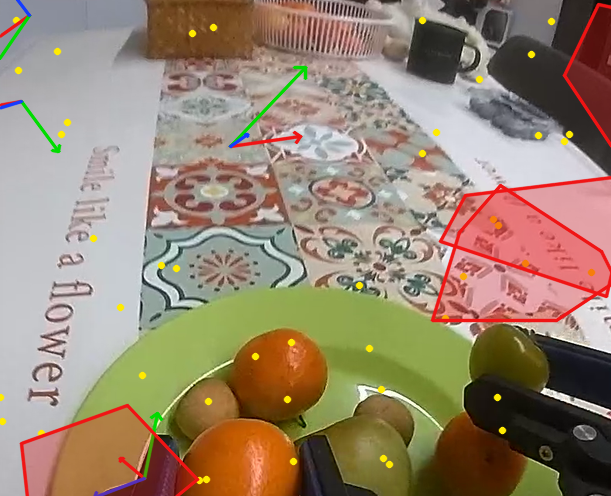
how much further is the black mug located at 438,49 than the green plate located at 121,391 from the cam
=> That's about 51.6 cm.
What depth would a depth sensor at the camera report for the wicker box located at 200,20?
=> About 62.7 cm.
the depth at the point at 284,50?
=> That's 74.5 cm.
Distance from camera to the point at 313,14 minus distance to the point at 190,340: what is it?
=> It's 46.6 cm deeper.
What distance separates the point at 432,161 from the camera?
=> The camera is 46.3 cm from the point at 432,161.
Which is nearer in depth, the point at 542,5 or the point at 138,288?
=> The point at 138,288, I think.
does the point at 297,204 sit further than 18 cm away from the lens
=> yes
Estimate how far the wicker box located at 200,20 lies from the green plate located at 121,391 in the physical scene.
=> I get 59.9 cm.
